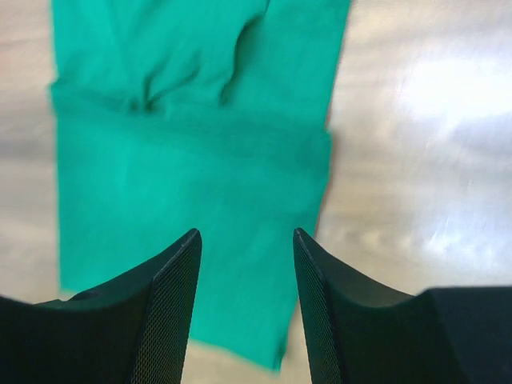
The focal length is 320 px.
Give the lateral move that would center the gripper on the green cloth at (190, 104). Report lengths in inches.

left 1.6 in

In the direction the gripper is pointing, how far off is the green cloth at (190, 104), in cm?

roughly 11.3 cm

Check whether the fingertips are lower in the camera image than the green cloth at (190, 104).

yes

